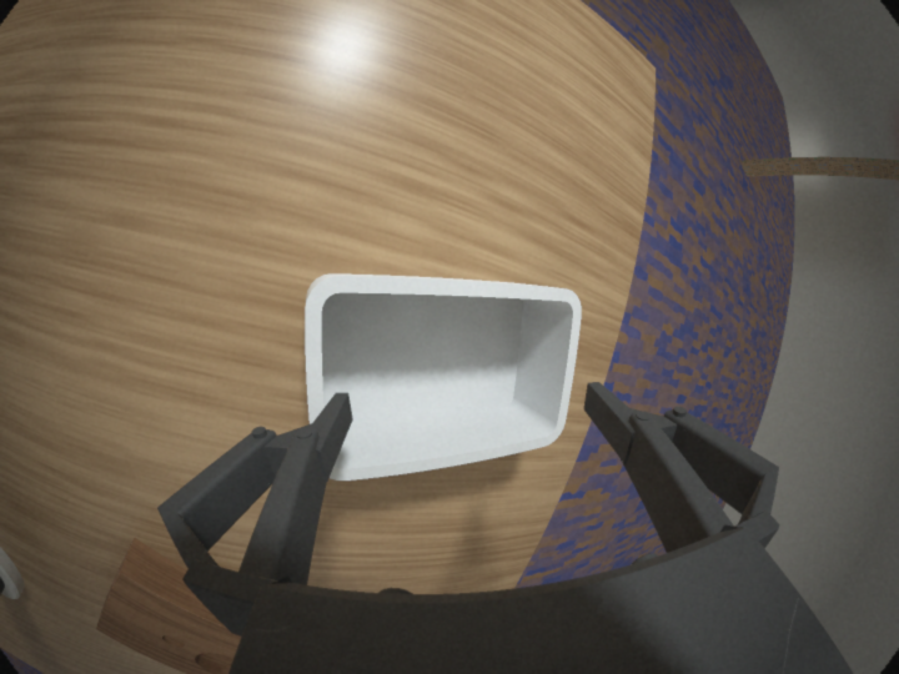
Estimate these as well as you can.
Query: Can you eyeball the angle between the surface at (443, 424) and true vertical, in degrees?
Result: 0 degrees
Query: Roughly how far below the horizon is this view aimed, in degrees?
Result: 64 degrees
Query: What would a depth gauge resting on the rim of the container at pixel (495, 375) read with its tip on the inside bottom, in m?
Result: 0.046 meters
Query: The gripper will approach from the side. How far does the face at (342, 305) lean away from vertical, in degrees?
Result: 90 degrees
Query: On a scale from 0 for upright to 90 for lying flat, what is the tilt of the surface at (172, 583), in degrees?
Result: 0 degrees
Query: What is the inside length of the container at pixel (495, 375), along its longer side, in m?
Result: 0.124 meters
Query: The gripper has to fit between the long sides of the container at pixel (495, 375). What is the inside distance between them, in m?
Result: 0.076 meters
